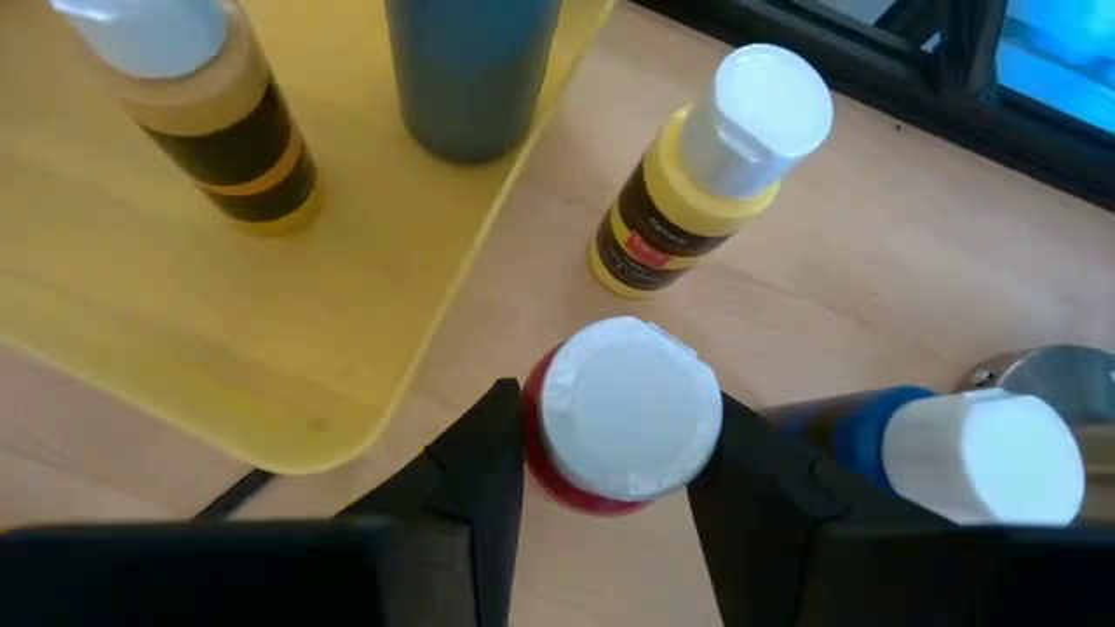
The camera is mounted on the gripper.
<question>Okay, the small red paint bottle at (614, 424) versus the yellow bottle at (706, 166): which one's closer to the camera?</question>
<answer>The small red paint bottle.</answer>
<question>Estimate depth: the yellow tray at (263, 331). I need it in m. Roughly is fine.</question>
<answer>Approx. 0.18 m.</answer>
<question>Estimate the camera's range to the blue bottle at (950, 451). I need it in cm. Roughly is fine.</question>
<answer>Approx. 11 cm.</answer>
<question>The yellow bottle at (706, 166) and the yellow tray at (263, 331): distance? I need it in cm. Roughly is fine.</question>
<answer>Approx. 15 cm.</answer>
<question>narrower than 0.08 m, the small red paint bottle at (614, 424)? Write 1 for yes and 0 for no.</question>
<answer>1</answer>
